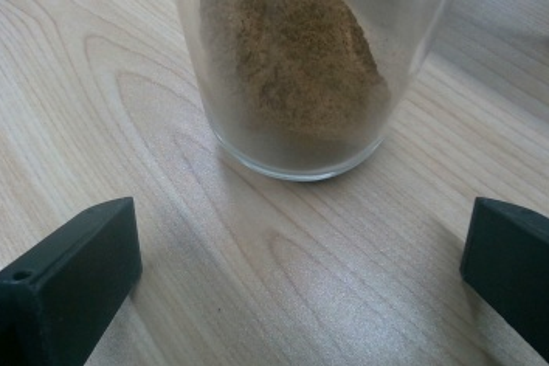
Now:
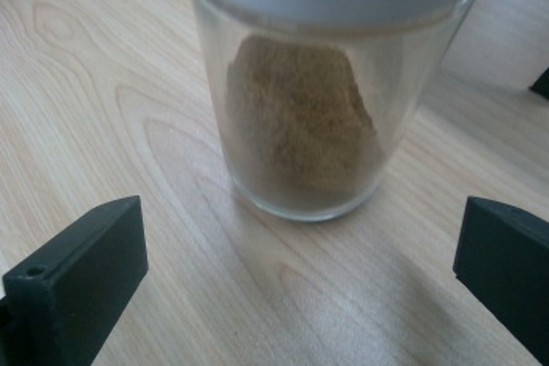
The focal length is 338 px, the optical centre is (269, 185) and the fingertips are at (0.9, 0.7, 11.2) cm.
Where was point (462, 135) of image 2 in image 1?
[479, 86]
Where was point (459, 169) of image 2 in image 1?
[475, 124]
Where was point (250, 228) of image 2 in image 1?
[236, 191]
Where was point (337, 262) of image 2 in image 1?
[336, 229]
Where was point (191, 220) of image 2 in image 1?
[169, 183]
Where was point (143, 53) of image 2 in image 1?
out of view
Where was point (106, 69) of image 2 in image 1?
[73, 16]
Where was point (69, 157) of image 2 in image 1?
[30, 115]
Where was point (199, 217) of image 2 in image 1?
[177, 180]
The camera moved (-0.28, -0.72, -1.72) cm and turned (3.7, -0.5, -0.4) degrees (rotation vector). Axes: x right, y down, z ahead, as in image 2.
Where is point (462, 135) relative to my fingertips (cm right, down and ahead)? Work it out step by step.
Same point in image 1: (479, 86)
Lens distortion: small
Without the rotation = (479, 86) rotated by (-3.7, 0.5, 0.4) degrees = (480, 110)
Parallax in y = 110 - 135 = -25 px
Pixels from centre = 110 - 185 = -75 px
Depth = (focal length · move down - pixels from centre · move ahead) / parallax = (338 · (-0.72) - (-75) · (-1.72)) / (-25) = (-243.36 - 129) / (-25) = -372.36 / (-25) = 14.9 cm
Right of the camera = (x - centre x) · depth / focal length = (462 - 269) · 14.9 / 338 = 8.5 cm
Down from the camera = (y - centre y) · depth / focal length = (135 - 185) · 14.9 / 338 = -2.2 cm
Offset = (right, down, depth) - fingertips = (8.5, -2.2, 14.9) - (0.9, 0.7, 11.2) = (7.6, -2.9, 3.7) cm
Between the fingers? no
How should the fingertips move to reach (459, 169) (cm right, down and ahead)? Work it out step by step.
Same point in image 1: (475, 124)
Lens distortion: small
Without the rotation = (475, 124) rotated by (-3.7, 0.5, 0.4) degrees = (477, 147)
Parallax in y = 147 - 169 = -22 px
Pixels from centre = 147 - 185 = -38 px
Depth = (focal length · move down - pixels from centre · move ahead) / parallax = (338 · (-0.72) - (-38) · (-1.72)) / (-22) = (-243.36 - 65.36) / (-22) = -308.72 / (-22) = 14.0 cm
Right of the camera = (x - centre x) · depth / focal length = (459 - 269) · 14.0 / 338 = 7.9 cm
Down from the camera = (y - centre y) · depth / focal length = (169 - 185) · 14.0 / 338 = -0.7 cm
Offset = (right, down, depth) - fingertips = (7.9, -0.7, 14.0) - (0.9, 0.7, 11.2) = (7.0, -1.4, 2.8) cm
Between the fingers? no
